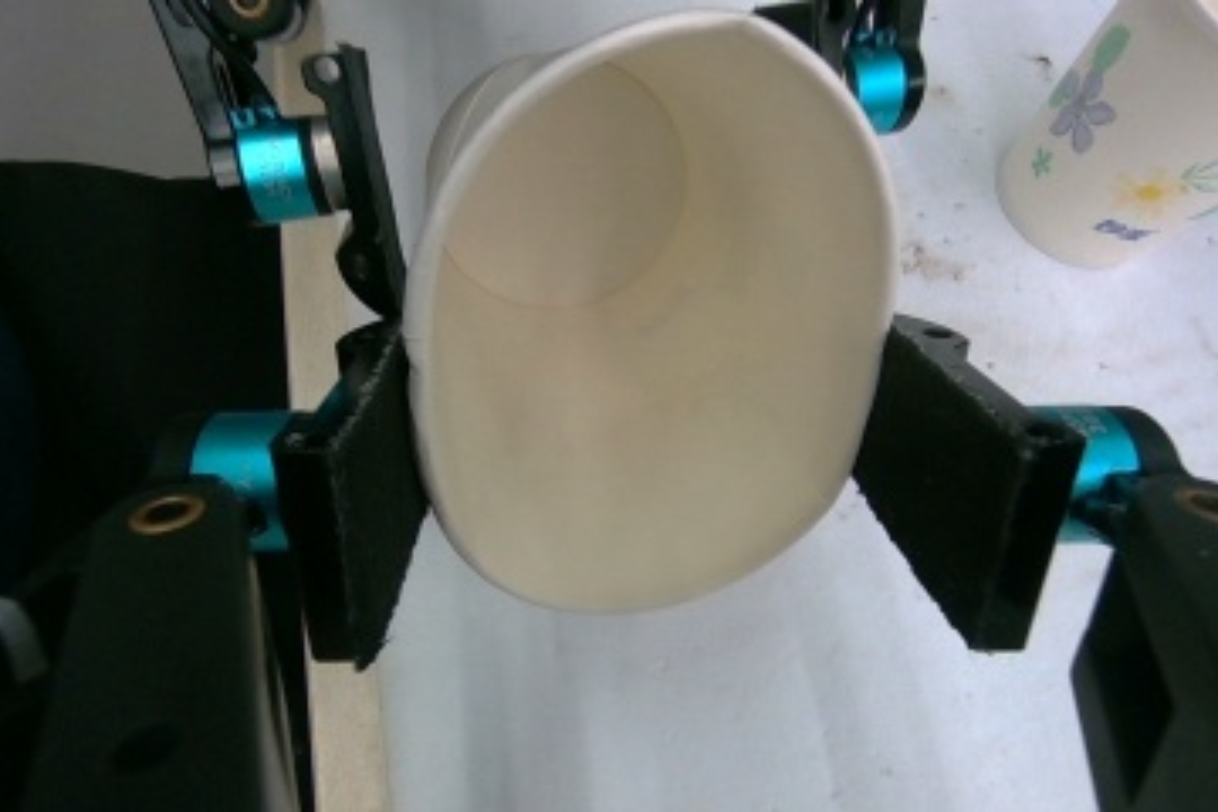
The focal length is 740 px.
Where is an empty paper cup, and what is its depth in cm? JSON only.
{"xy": [654, 319], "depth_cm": 15.1}
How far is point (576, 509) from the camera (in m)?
0.111
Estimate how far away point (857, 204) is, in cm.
9.5
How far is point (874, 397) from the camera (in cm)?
10.3
